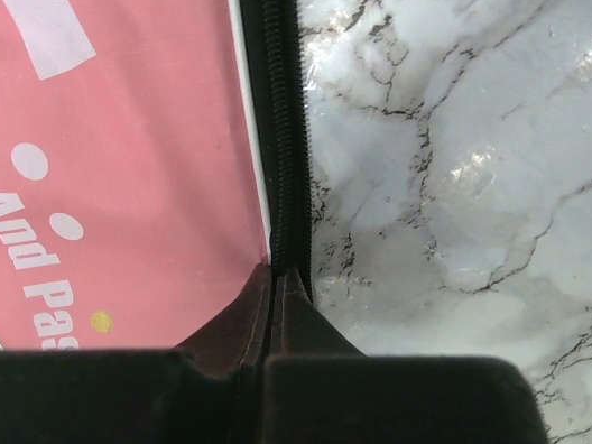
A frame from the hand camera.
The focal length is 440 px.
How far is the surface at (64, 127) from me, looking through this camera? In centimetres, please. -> Somewhere near 13.9 centimetres.
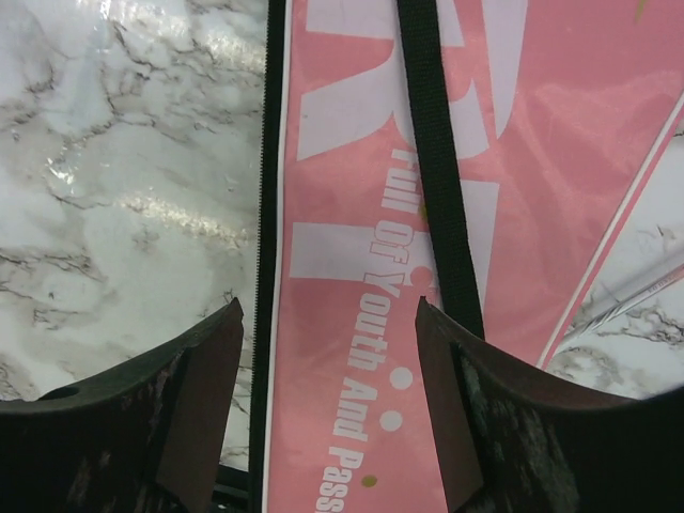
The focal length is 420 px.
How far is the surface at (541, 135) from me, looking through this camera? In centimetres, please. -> Somewhere near 19.9 centimetres.
